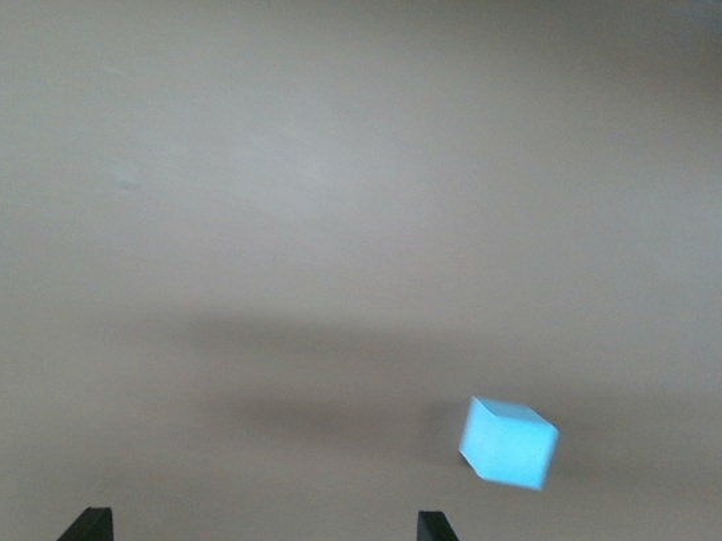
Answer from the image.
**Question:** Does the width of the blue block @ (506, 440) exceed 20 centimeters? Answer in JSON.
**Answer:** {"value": false}

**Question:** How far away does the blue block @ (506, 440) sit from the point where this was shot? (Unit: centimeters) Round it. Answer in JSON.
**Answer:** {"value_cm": 47}

